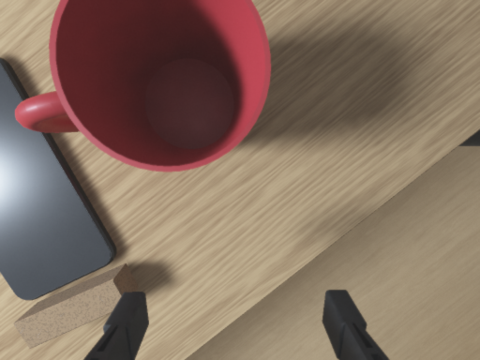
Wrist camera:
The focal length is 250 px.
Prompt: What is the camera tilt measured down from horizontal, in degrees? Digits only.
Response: 81

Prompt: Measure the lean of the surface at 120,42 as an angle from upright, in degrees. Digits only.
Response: 4

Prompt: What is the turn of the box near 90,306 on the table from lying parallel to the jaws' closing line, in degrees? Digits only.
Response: 23

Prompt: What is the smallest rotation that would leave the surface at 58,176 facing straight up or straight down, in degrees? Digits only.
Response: 0

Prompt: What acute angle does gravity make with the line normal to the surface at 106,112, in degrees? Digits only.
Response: 87

